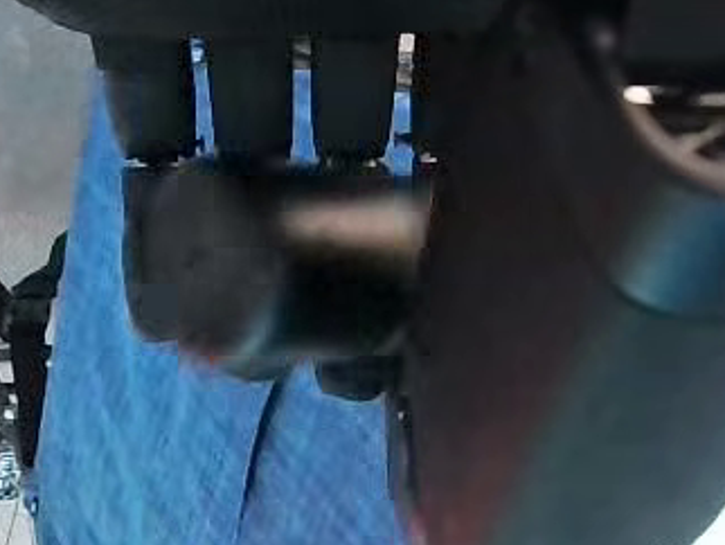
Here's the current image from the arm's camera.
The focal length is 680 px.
**Question:** Point [160, 296] vs point [417, 113]: is the first one nearer the camera?
(1) Yes (2) No
**Answer:** 2

**Question:** How far does point [188, 59] lie from the point of view of this shot?
(1) 0.052 m (2) 0.150 m (3) 0.074 m (4) 0.106 m
**Answer:** 4

**Question:** Of the two, point [557, 541] and point [118, 41], which one is farther back?
(1) point [557, 541] (2) point [118, 41]
**Answer:** 2

**Question:** distance from camera to point [433, 73]?
(1) 0.033 m (2) 0.070 m
**Answer:** 2

